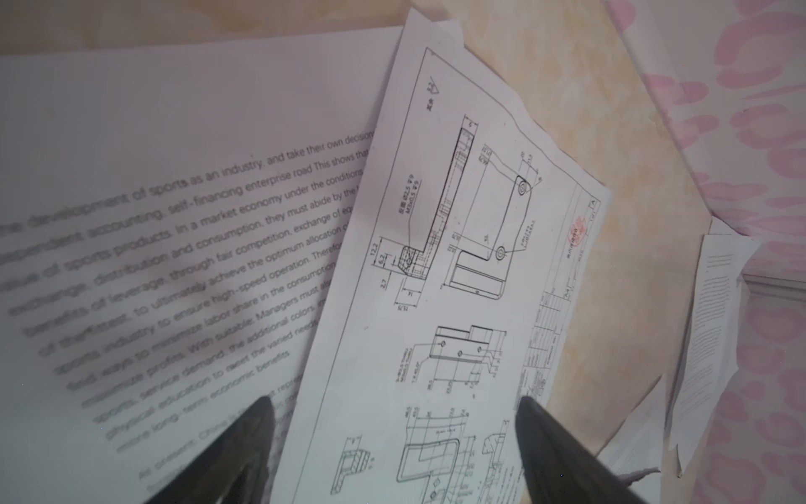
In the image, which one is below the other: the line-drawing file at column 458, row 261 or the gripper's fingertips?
the gripper's fingertips
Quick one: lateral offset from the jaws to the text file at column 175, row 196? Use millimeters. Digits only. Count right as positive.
-71
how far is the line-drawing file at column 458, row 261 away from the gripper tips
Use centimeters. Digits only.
8.9
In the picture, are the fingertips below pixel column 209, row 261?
yes
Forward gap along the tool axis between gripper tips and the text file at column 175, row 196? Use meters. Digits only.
0.030
